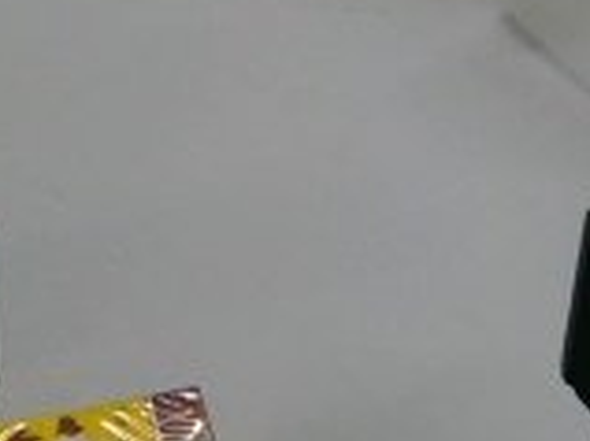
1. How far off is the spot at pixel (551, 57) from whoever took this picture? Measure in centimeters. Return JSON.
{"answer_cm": 33.6}
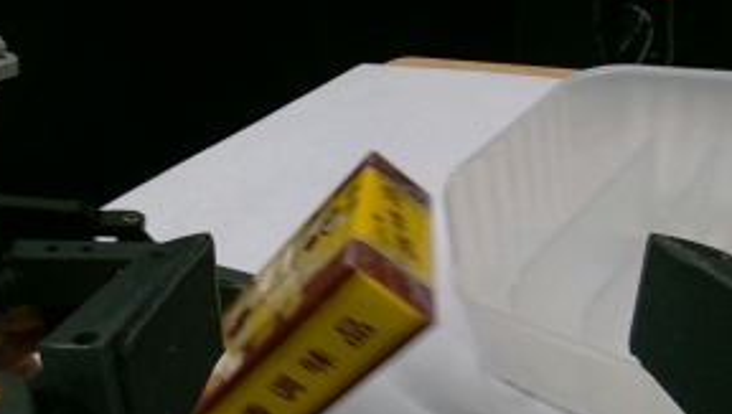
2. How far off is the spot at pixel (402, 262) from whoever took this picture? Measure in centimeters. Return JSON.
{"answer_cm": 11.7}
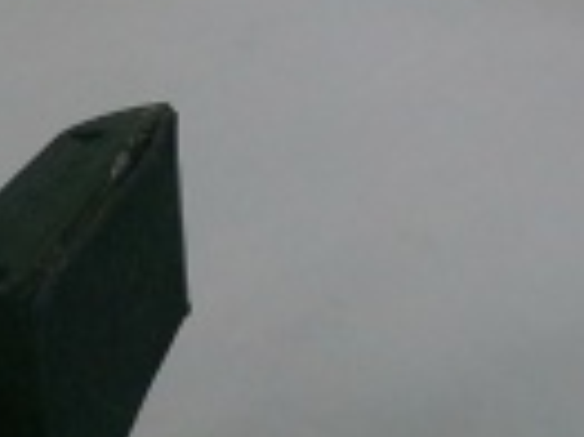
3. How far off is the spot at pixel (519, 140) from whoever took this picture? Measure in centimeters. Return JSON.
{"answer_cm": 21.9}
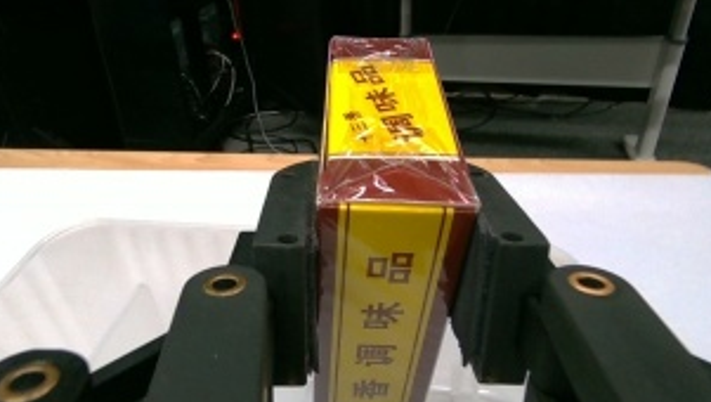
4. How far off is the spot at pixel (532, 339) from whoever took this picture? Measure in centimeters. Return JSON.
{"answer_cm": 7.6}
